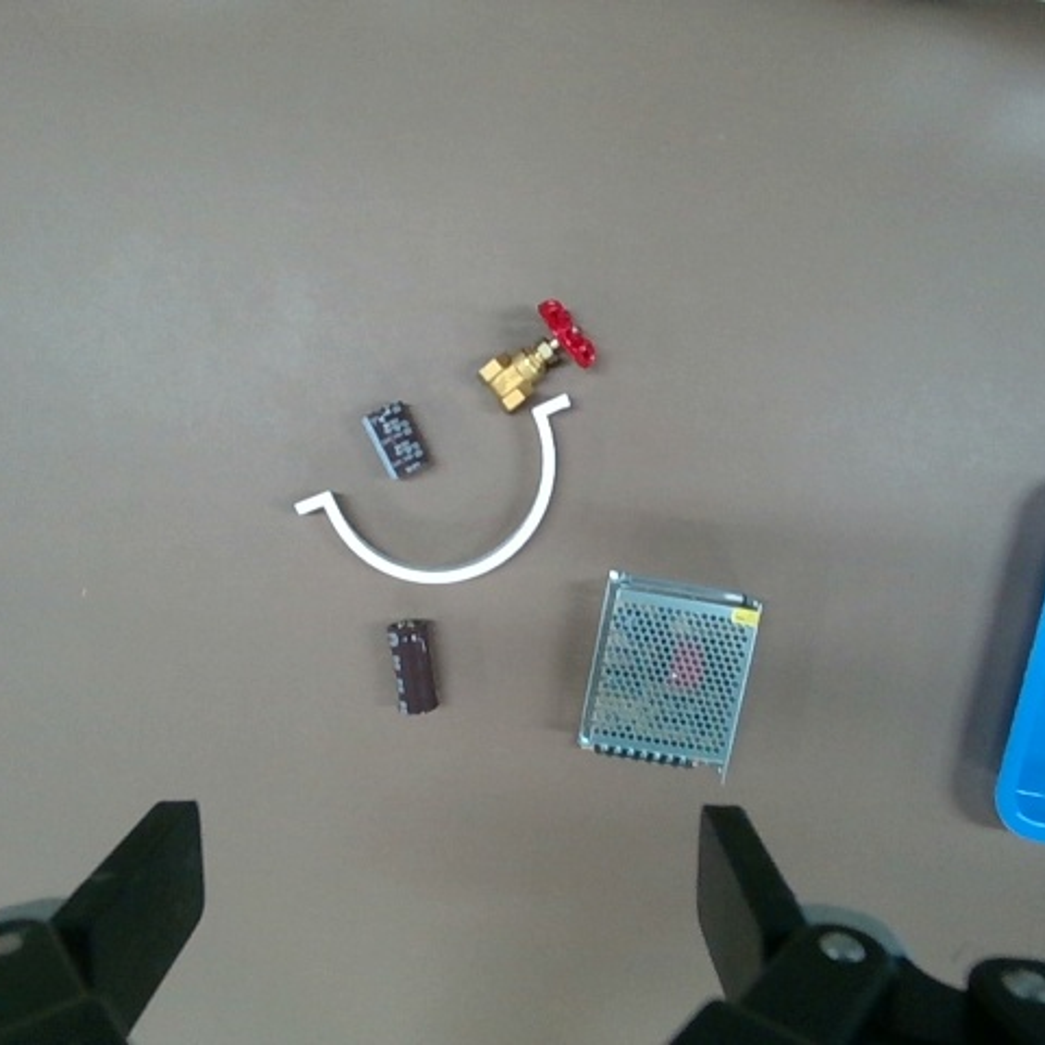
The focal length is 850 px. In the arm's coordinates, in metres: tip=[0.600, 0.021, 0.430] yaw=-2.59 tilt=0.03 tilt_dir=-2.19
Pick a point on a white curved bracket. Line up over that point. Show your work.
White curved bracket: pixel (499, 556)
Where the gripper would land: (474, 576)
Error right in the picture ≈ 0.018 m
Error up in the picture ≈ 0.014 m
Picture right, in the arm's axes = (cos(yaw), sin(yaw)) = (cos(-2.59), sin(-2.59)) = (-0.852, -0.524)
Picture up, in the arm's axes = (-sin(yaw), cos(yaw)) = (0.524, -0.852)
Move = error right × picture right + error up × picture up = 0.018 × (-0.852, -0.524) + 0.014 × (0.524, -0.852) = (-0.008, -0.021) m
Target = tip + move = (0.600, 0.021) + (-0.008, -0.021) = (0.592, 0.000) m
Length of the move = √((-0.008)² + (-0.021)²) = 0.022 m
Lined up before moving (within 0.02 m)? 0.022 ≥ 0.02, so no
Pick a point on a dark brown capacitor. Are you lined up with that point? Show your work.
Dark brown capacitor: pixel (412, 658)
Where the gripper would land: (474, 576)
Error right in the picture ≈ -0.044 m
Error up in the picture ≈ -0.058 m
Picture right, in the arm's axes = (cos(yaw), sin(yaw)) = (cos(-2.59), sin(-2.59)) = (-0.852, -0.524)
Picture up, in the arm's axes = (-sin(yaw), cos(yaw)) = (0.524, -0.852)
Move = error right × picture right + error up × picture up = -0.044 × (-0.852, -0.524) + (-0.058) × (0.524, -0.852) = (0.007, 0.072) m
Target = tip + move = (0.600, 0.021) + (0.007, 0.072) = (0.607, 0.093) m
Length of the move = √(0.007² + 0.072²) = 0.072 m
Lined up (within 0.02 m)? 0.072 ≥ 0.02, so no
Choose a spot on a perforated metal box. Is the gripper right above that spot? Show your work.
Perforated metal box: pixel (673, 654)
Where the gripper would land: (474, 576)
Error right in the picture ≈ 0.134 m
Error up in the picture ≈ -0.054 m
Picture right, in the arm's axes = (cos(yaw), sin(yaw)) = (cos(-2.59), sin(-2.59)) = (-0.852, -0.524)
Picture up, in the arm's axes = (-sin(yaw), cos(yaw)) = (0.524, -0.852)
Move = error right × picture right + error up × picture up = 0.134 × (-0.852, -0.524) + (-0.054) × (0.524, -0.852) = (-0.142, -0.024) m
Target = tip + move = (0.600, 0.021) + (-0.142, -0.024) = (0.458, -0.003) m
Length of the move = √((-0.142)² + (-0.024)²) = 0.144 m
Lined up (within 0.02 m)? 0.144 ≥ 0.02, so no
